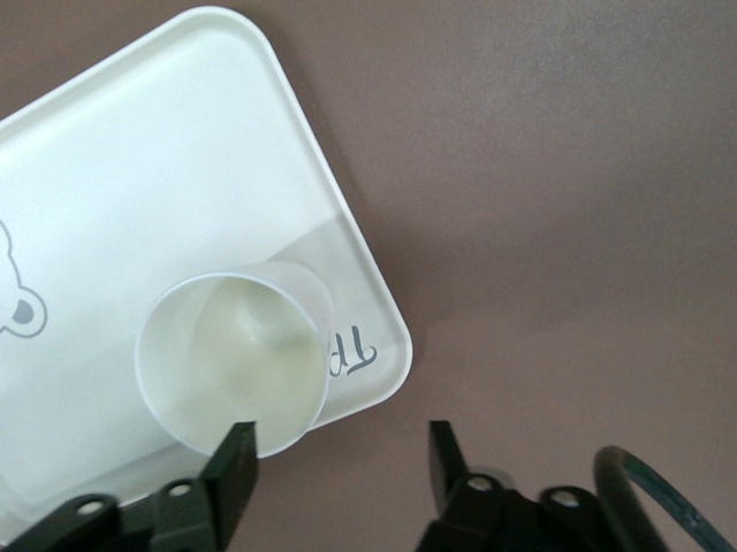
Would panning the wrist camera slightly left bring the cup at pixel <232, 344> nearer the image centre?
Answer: Yes
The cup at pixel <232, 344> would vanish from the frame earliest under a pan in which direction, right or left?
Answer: Right
